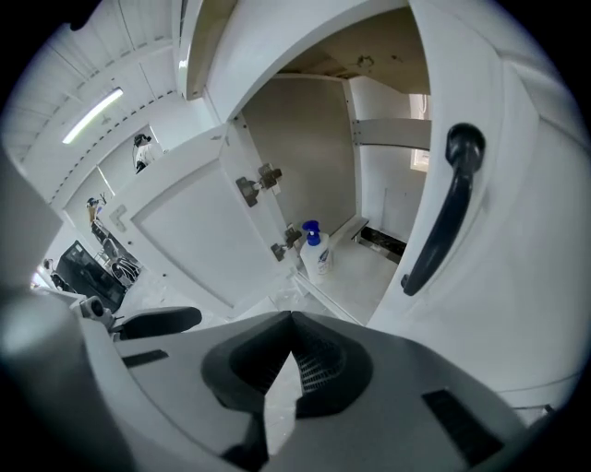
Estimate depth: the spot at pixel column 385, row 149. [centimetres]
39.9
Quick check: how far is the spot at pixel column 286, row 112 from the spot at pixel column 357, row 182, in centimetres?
39.4
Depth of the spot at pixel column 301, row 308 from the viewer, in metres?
0.595
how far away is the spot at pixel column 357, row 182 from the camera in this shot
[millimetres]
526
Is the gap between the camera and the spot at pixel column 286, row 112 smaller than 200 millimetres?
No
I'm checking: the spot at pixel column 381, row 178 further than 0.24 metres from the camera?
Yes
